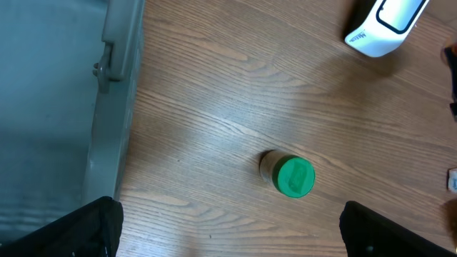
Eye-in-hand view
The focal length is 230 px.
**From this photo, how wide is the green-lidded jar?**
Approximately 0.059 m.

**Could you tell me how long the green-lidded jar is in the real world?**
Approximately 0.101 m.

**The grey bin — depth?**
Approximately 0.359 m.

